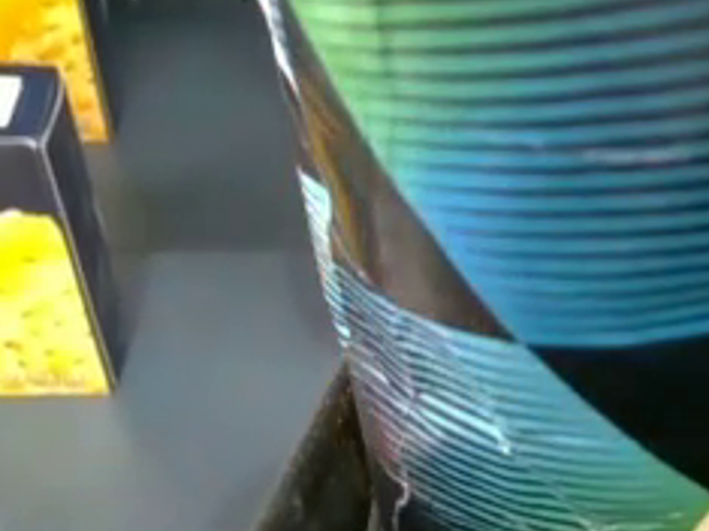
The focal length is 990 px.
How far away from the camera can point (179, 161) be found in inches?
16.51

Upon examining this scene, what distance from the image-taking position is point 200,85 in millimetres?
455

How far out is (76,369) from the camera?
32.7 centimetres

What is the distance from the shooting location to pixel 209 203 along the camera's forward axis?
0.402m

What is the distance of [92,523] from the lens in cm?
30.1

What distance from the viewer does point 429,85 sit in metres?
0.044

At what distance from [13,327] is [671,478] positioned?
284mm

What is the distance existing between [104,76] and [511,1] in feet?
1.295

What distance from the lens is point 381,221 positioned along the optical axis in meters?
0.052

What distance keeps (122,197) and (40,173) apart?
0.431 feet

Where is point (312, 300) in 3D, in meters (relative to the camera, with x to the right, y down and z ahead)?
(-0.013, 0.013, 0.365)

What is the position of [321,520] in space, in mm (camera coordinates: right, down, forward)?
(-3, 23, 91)

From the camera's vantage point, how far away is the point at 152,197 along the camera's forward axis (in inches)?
15.93

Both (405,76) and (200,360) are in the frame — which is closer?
(405,76)

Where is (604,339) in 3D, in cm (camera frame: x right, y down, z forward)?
(1.3, 0.4, 4.9)

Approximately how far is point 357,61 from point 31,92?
0.251m

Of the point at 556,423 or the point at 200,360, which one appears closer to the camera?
the point at 556,423

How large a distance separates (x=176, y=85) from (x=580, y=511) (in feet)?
1.365

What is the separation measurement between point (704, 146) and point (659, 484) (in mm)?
23

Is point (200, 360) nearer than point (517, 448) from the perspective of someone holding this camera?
No

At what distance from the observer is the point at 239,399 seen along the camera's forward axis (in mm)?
333
